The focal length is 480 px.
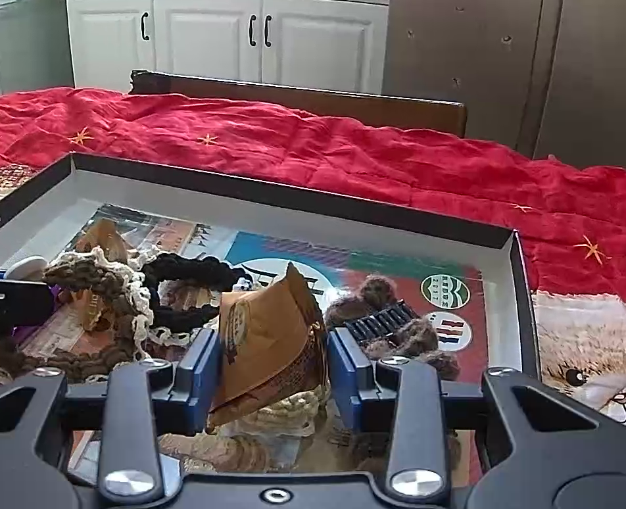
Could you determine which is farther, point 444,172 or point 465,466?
point 444,172

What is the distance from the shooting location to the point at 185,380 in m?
0.098

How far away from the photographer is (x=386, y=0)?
1422mm

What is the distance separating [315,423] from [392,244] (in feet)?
0.438

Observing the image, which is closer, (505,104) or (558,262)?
(558,262)

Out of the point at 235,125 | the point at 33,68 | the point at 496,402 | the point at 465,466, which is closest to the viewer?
the point at 496,402

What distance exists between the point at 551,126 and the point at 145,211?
1174 mm

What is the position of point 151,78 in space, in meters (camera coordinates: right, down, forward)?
(-0.221, -0.242, 0.619)

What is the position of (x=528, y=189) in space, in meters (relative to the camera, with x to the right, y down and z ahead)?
(0.191, -0.054, 0.401)

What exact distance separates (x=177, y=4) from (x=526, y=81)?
124.5 cm

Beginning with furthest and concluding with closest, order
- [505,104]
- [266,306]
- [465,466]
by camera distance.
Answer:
[505,104] > [465,466] > [266,306]

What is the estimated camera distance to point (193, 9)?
5.204 ft

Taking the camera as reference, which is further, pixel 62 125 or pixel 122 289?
pixel 62 125

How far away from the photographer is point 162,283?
250 mm

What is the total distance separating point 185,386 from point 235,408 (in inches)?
1.62

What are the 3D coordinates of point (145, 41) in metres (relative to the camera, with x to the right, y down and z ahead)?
(-0.644, -0.824, 1.697)

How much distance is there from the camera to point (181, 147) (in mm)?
418

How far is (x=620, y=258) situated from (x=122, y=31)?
1905mm

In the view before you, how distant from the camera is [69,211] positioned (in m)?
0.324

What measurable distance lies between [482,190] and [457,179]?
25 mm

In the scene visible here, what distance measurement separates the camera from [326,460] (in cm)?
19.0

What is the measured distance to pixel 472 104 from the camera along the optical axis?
3.955ft

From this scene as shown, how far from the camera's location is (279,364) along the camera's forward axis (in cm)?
13.5
